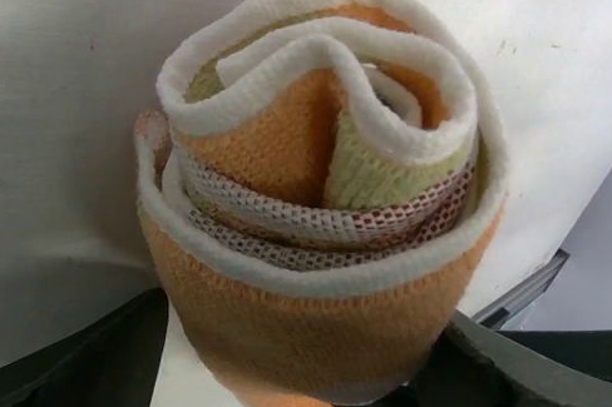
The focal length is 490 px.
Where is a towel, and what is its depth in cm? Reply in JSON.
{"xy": [324, 170], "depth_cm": 8.5}
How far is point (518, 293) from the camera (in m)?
0.60
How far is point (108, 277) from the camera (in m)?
0.13
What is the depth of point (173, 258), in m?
0.09
